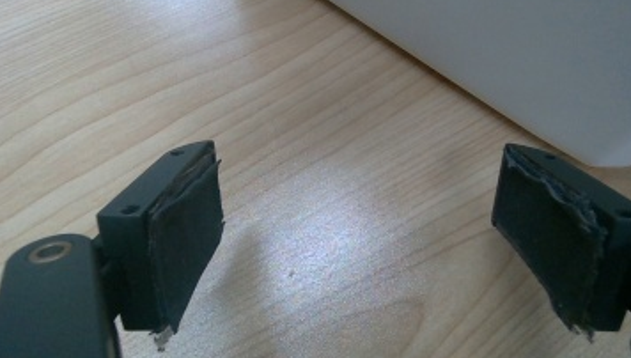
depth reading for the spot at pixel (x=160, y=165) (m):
0.087
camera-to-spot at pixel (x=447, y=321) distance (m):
0.106
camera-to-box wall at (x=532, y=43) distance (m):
0.108
